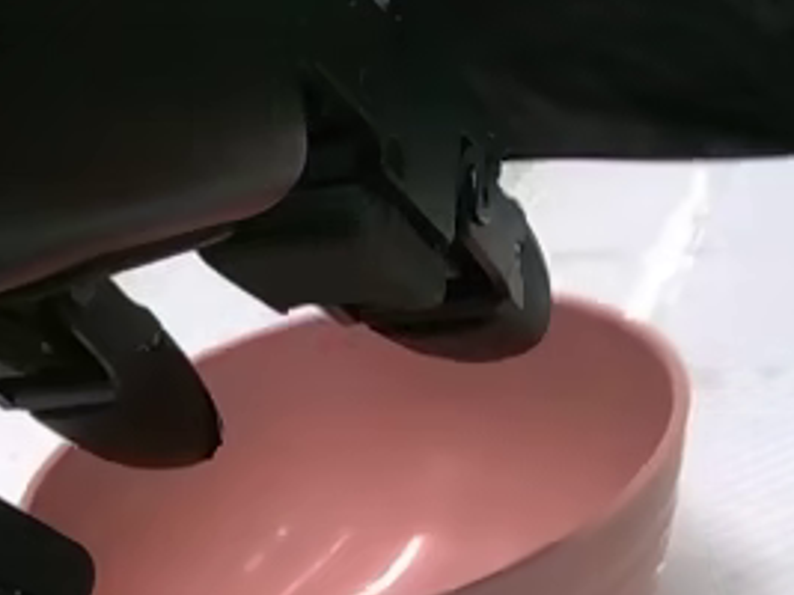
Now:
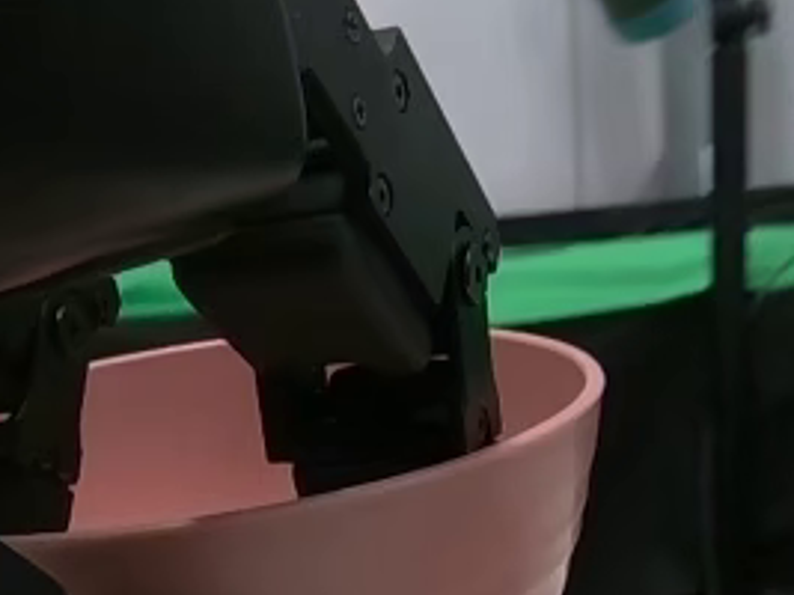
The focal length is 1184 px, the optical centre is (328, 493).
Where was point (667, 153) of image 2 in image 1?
out of view
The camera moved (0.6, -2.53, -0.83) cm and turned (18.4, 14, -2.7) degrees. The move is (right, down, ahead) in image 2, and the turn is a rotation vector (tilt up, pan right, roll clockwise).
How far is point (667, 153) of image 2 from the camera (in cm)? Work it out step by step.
In image 1: out of view, so can't triangulate
Depth ≈ 178.6 cm
